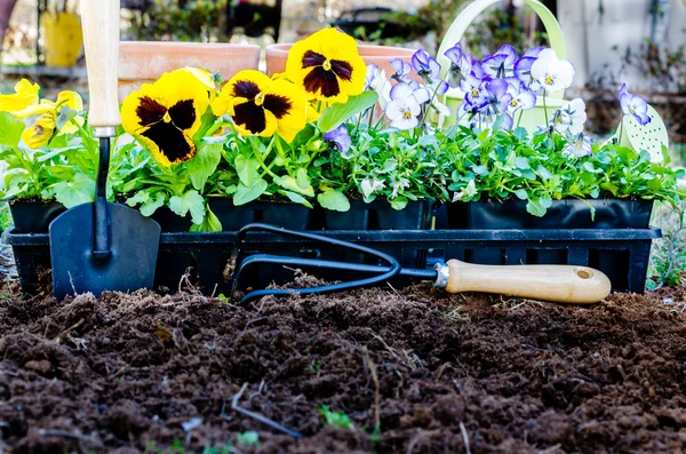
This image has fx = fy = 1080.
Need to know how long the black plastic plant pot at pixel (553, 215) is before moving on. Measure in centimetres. ~16.4 cm.
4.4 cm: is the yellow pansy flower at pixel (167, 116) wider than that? Yes.
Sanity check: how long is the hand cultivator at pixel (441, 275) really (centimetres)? ~29.4 cm.
